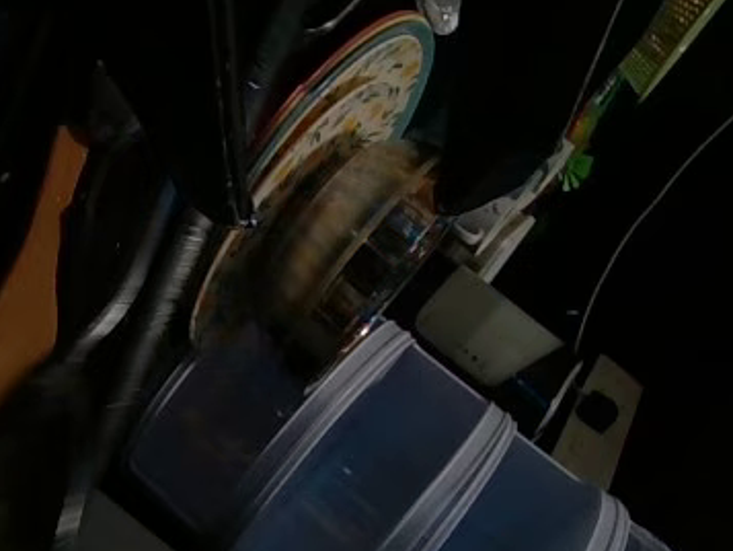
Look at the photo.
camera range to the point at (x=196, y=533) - 559 mm
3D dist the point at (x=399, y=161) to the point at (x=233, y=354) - 164 mm
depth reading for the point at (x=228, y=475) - 539 mm
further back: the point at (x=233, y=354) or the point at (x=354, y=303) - The point at (x=233, y=354)
